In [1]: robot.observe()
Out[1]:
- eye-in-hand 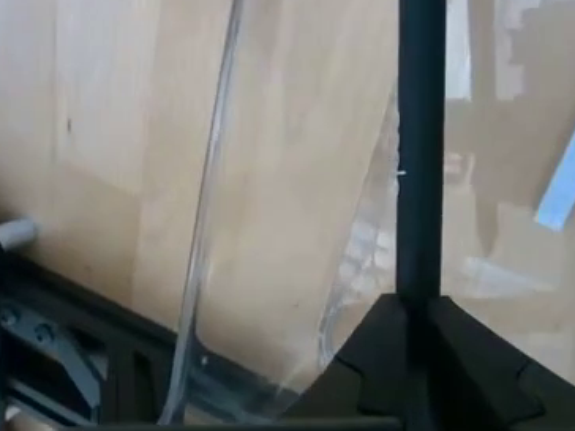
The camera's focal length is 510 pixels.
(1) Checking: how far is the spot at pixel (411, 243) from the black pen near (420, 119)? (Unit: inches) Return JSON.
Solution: {"estimate_in": 1}
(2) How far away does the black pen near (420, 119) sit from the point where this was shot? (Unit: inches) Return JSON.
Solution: {"estimate_in": 4}
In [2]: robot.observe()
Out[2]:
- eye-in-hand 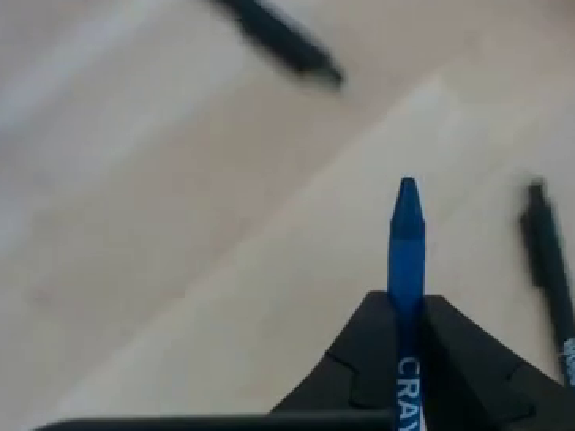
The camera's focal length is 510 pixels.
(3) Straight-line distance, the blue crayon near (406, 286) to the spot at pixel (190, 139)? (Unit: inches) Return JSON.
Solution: {"estimate_in": 5}
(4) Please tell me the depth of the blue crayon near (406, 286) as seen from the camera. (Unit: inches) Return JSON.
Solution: {"estimate_in": 4}
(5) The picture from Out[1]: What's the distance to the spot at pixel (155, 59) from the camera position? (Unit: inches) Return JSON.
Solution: {"estimate_in": 8}
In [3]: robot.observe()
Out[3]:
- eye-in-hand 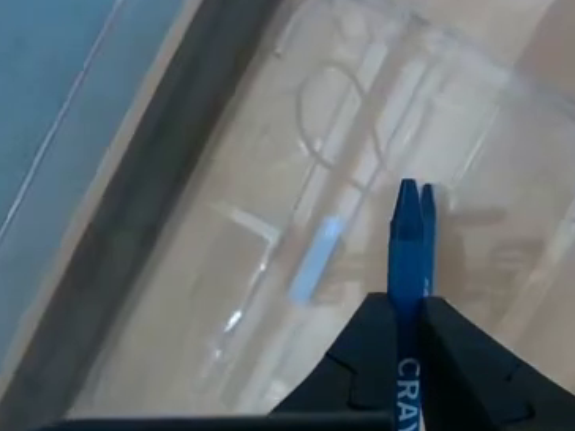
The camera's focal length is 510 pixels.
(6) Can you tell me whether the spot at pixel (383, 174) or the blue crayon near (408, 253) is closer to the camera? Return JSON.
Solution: {"estimate": "blue crayon near (408, 253)"}
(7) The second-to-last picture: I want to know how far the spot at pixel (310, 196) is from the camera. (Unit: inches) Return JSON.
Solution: {"estimate_in": 8}
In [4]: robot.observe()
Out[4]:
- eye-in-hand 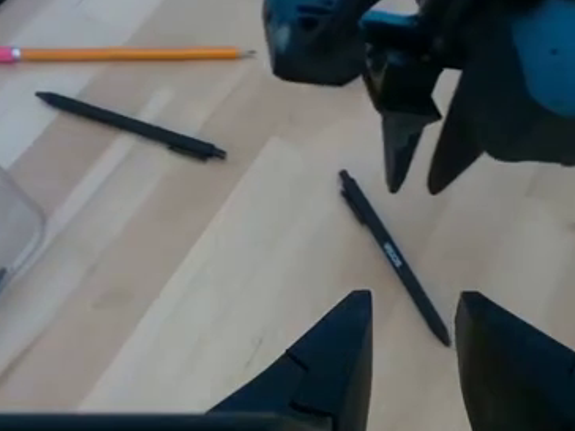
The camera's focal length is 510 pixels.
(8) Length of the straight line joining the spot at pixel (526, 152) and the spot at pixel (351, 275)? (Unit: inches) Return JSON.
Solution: {"estimate_in": 7}
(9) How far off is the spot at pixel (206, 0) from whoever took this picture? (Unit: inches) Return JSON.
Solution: {"estimate_in": 17}
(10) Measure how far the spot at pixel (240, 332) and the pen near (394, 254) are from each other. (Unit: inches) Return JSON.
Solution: {"estimate_in": 5}
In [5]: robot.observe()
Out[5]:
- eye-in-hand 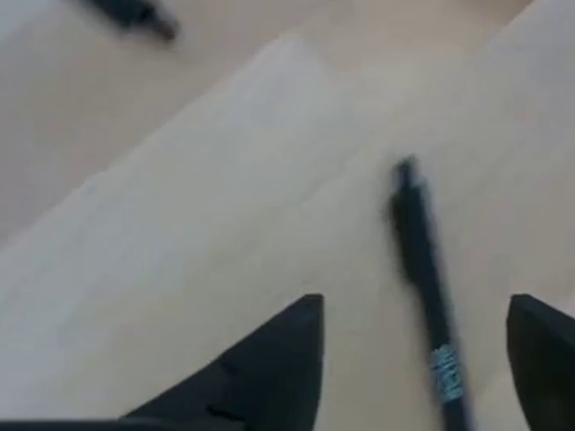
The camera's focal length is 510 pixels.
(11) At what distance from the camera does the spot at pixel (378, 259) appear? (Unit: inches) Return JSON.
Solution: {"estimate_in": 7}
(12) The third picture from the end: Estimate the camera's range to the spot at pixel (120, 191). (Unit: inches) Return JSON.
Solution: {"estimate_in": 9}
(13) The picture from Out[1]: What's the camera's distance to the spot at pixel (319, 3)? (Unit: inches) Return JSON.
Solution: {"estimate_in": 7}
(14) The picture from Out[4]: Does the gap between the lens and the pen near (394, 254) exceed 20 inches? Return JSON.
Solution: {"estimate": false}
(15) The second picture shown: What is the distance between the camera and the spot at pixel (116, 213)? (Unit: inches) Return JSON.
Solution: {"estimate_in": 7}
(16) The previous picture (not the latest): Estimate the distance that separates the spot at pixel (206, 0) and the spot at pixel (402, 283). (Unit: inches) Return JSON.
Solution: {"estimate_in": 11}
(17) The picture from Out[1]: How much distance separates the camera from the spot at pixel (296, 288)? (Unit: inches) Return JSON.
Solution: {"estimate_in": 8}
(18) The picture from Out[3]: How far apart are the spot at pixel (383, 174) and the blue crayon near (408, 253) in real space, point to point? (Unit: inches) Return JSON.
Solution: {"estimate_in": 4}
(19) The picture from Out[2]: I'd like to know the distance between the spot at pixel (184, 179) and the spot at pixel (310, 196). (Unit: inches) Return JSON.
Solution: {"estimate_in": 2}
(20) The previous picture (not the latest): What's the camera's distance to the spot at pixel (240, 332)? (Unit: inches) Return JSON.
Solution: {"estimate_in": 13}
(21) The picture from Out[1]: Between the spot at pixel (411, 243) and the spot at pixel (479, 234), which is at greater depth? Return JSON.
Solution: {"estimate": "spot at pixel (479, 234)"}
